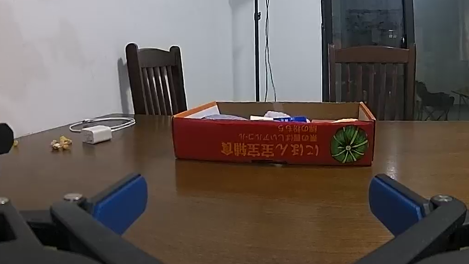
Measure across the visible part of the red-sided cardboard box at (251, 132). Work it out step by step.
Real size ≈ 31.7 cm
Endpoints: (172, 132), (374, 134)
Size in pixels = √((374 - 172)² + (134 - 132)²) = 202 px
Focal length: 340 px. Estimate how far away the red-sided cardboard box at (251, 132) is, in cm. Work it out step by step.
Distance = focal length × real size / size in pixels = 340 × 31.7 / 202 = 53.4 cm
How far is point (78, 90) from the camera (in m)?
0.912
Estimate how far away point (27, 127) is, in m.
0.718
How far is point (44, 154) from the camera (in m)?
0.555
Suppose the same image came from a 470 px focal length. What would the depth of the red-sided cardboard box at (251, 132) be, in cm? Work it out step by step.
Distance = focal length × real size / size in pixels = 470 × 31.7 / 202 = 73.8 cm
